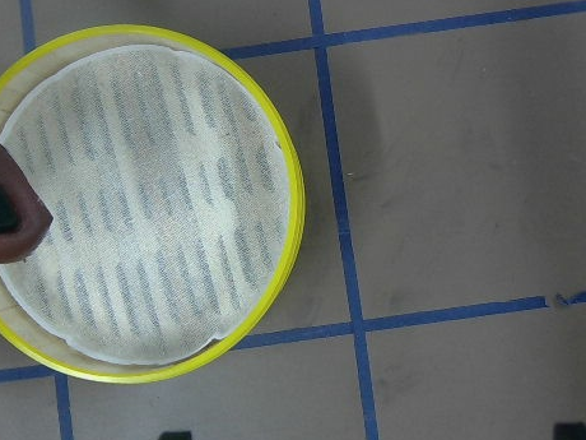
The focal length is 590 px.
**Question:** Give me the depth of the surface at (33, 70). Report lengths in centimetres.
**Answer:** 38.8 cm

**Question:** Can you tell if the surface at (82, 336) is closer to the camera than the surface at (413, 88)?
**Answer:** yep

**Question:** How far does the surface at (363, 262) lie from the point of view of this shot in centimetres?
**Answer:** 47.8 cm

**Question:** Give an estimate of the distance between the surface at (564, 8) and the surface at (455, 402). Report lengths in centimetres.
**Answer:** 33.8 cm

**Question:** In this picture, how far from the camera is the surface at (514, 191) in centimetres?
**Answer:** 47.2 cm

